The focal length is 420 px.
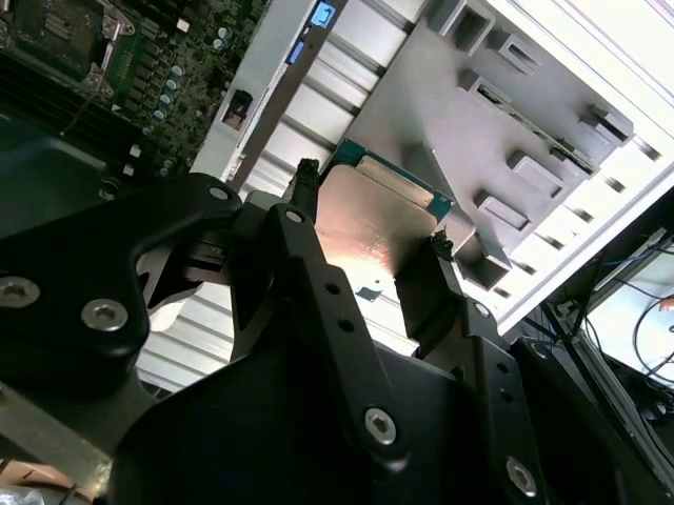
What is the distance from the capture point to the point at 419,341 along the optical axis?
12.9cm

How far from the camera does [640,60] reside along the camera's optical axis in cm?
34.7

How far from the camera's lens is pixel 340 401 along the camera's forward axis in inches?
2.49

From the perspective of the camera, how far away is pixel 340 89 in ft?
1.197

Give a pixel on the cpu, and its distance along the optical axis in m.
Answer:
(381,221), 0.146 m

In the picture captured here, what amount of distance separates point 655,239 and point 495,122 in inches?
40.90

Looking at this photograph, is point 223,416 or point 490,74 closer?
point 223,416

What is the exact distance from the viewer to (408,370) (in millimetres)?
85

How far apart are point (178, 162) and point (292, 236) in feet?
1.045

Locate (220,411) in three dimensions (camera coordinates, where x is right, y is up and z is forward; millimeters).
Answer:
(-17, -24, 61)

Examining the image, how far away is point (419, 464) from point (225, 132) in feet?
0.619

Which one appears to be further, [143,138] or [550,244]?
[550,244]

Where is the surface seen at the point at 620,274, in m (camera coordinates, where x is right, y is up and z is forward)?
(0.916, -0.075, 1.327)

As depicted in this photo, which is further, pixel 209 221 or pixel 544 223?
pixel 544 223

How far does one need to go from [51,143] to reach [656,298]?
167.5 cm

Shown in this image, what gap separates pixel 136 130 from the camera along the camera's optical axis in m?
0.362

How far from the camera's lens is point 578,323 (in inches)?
46.73

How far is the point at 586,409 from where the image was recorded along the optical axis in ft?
0.310
